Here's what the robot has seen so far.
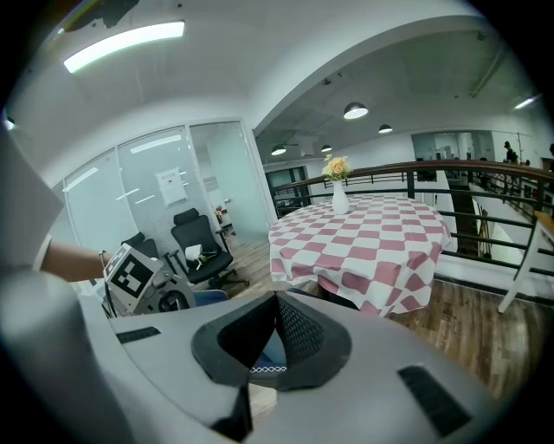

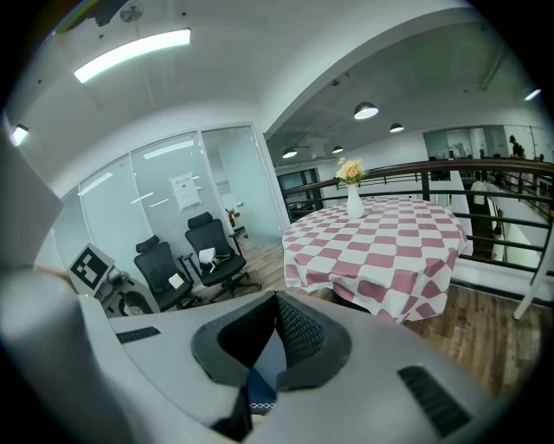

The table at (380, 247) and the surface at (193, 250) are two hundred three centimetres apart.
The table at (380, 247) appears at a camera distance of thirty-nine centimetres.
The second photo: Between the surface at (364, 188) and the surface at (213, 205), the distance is six hundred seventy centimetres.
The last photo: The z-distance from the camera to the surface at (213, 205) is one hundred eighty-two centimetres.
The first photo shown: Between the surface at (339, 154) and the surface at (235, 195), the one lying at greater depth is the surface at (339, 154).
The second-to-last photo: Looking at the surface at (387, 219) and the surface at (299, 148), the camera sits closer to the surface at (387, 219).
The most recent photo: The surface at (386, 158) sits four hundred five centimetres from the camera.
